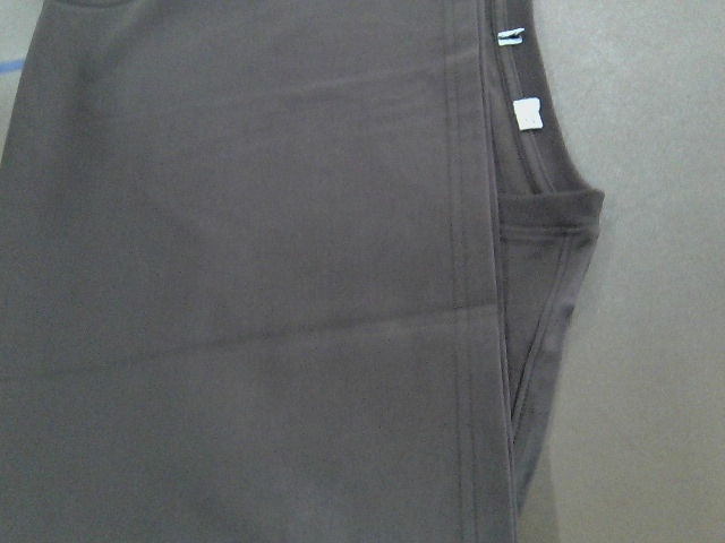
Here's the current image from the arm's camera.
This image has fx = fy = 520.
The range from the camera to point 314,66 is 332 mm.
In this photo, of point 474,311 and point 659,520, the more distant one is point 474,311.
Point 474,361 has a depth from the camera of 246 mm.
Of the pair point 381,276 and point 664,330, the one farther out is point 381,276.
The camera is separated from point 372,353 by 259 mm.
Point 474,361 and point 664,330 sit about 84 mm from each other.
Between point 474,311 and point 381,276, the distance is 51 mm.
